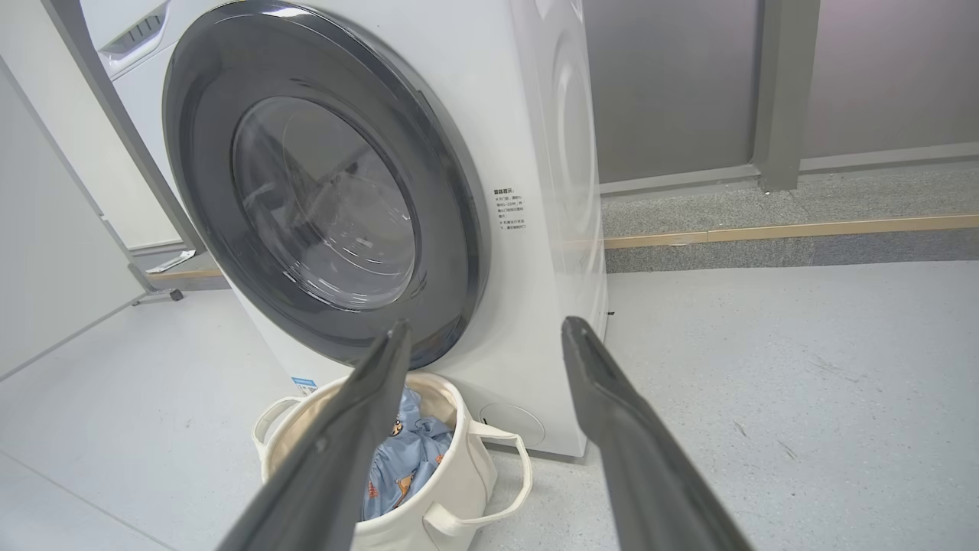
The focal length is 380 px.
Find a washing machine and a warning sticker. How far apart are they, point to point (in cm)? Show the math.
Washing machine: at (365, 128), depth ≈ 40.2 cm
Warning sticker: at (511, 220), depth ≈ 42.5 cm
Offset across the image ≈ 18.5 cm
Depth offset = 42.5 − 40.2 = 2.3 cm
Distance = √(offset across the image² + depth offset²) = √(18.5² + 2.3²) = 18.6 cm
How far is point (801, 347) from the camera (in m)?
0.715
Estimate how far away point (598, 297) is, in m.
0.766
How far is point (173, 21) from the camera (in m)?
0.455
